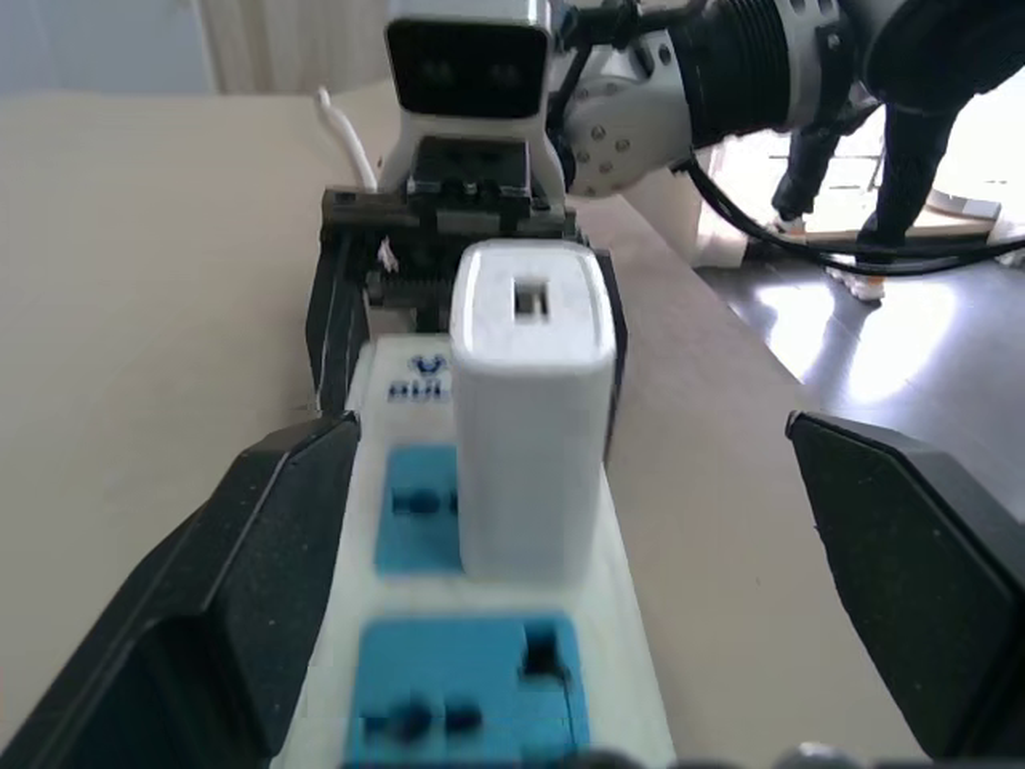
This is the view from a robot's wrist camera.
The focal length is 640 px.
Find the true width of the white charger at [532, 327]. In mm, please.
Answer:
around 24 millimeters
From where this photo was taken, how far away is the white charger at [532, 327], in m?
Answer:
around 0.100 meters
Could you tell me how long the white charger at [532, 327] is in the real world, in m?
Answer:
around 0.063 meters
